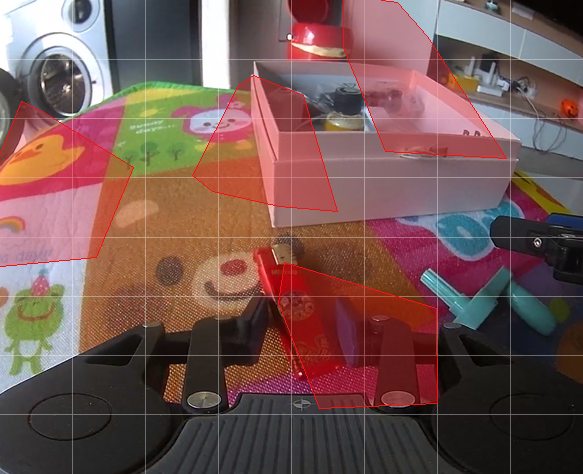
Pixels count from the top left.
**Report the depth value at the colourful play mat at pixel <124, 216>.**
Roughly 22.2 centimetres.

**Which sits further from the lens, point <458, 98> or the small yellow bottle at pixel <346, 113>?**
Point <458, 98> is deeper.

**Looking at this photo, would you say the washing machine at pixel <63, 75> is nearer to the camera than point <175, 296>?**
No.

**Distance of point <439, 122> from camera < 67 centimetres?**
Yes.

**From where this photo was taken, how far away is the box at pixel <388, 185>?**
Maybe 21.0 centimetres.

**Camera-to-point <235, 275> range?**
The depth is 18.8 centimetres.

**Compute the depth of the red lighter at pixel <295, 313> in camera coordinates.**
Close to 14.5 centimetres.

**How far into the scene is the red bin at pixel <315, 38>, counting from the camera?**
Close to 100.4 centimetres.

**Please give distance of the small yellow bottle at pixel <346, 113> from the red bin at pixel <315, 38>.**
I'd say 99.9 centimetres.

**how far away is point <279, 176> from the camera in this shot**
I'd estimate 19.1 centimetres.

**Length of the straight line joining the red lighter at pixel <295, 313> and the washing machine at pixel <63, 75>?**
Roughly 156.2 centimetres.

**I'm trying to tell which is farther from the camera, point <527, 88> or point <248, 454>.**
That's point <527, 88>.

